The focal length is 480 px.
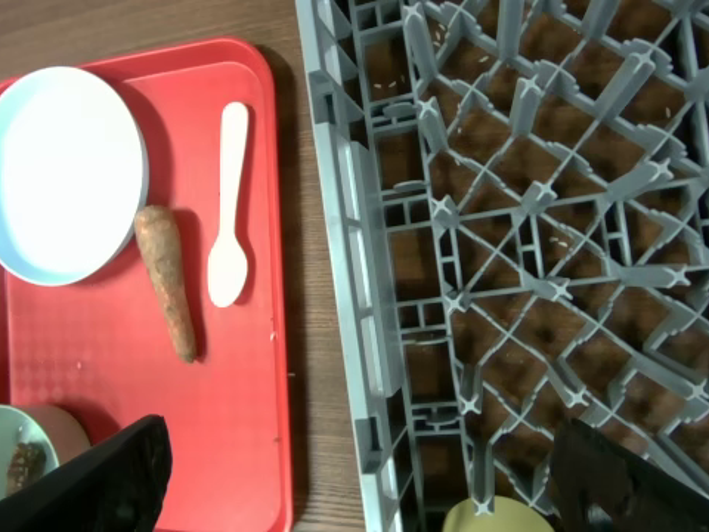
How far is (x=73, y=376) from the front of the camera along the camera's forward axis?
42.5cm

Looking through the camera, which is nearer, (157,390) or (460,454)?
(460,454)

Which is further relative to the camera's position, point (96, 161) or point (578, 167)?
point (96, 161)

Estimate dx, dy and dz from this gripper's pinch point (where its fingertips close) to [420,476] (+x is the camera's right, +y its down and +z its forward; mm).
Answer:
(45, 114, 241)

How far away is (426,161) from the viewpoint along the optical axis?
0.331m

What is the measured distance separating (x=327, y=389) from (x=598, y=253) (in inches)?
8.35

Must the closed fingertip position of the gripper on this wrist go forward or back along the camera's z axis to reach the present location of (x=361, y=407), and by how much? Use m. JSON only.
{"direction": "forward", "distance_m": 0.159}

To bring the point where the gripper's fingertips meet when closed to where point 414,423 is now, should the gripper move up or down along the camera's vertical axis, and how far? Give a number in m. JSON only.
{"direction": "down", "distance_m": 0.075}

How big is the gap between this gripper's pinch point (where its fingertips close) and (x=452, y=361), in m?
0.242

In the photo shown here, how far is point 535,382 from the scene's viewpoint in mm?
322

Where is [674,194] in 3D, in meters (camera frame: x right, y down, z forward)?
(0.202, -0.045, 0.297)

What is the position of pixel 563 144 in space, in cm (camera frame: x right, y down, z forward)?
(14.0, -8.2, 31.8)

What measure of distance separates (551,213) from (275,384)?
236 mm

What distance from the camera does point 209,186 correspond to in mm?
389

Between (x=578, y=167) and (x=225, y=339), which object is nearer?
(x=578, y=167)

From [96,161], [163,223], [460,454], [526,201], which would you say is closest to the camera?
[526,201]

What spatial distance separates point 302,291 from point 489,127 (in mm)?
181

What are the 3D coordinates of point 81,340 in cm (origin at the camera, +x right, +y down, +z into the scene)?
(-24.0, 6.6, 42.3)

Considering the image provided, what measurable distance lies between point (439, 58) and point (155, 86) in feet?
0.781

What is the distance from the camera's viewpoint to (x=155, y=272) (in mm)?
371

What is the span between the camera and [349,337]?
25.7 centimetres

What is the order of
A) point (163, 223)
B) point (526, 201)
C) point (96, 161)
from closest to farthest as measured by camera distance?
point (526, 201), point (163, 223), point (96, 161)

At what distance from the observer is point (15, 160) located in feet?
1.429

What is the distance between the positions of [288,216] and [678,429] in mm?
301

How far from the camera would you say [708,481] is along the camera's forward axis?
28.2 cm

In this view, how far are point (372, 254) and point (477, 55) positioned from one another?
16.3cm

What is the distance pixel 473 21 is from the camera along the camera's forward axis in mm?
314
